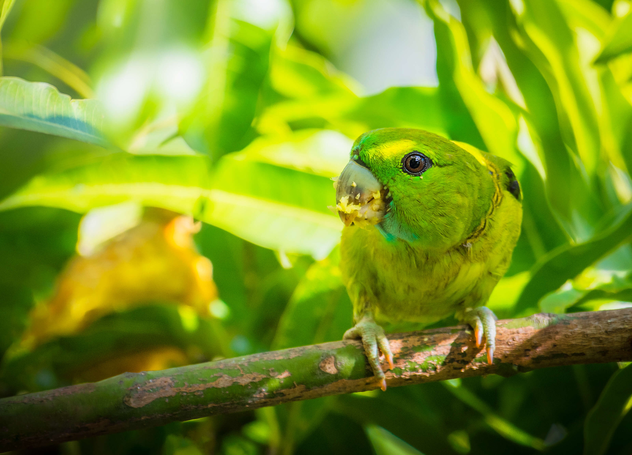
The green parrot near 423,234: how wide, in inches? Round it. Approx. 2 in
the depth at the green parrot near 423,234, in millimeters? Approx. 179 mm
